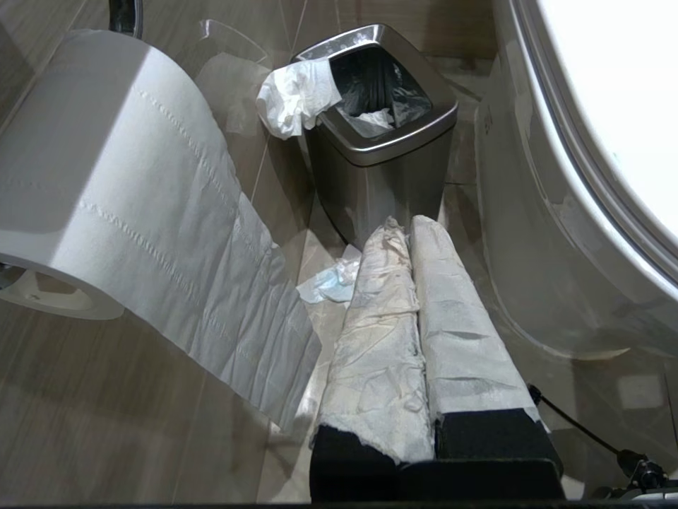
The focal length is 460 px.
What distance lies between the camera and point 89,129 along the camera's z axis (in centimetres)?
16.2

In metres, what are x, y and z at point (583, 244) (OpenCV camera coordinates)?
(0.217, -0.008, 0.397)

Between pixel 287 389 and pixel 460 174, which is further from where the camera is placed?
pixel 460 174

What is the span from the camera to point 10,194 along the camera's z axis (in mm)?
149

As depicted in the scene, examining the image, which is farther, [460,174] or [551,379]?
[460,174]

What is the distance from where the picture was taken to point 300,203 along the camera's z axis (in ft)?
2.613

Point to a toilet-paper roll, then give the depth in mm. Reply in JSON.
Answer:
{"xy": [73, 177], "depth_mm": 154}

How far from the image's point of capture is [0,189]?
0.492 ft

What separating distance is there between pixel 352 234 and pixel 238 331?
20.10 inches

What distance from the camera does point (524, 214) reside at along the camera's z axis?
0.623 metres

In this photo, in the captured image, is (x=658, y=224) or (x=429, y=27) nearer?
(x=658, y=224)

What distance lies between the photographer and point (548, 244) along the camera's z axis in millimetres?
545

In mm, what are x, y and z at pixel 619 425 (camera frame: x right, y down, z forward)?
(398, 243, 625)

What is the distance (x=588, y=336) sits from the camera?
589 millimetres

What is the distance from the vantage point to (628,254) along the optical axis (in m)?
0.336

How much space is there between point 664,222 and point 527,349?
1.412 feet

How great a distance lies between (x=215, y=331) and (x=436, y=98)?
45.8cm

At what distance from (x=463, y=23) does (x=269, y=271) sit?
916 millimetres
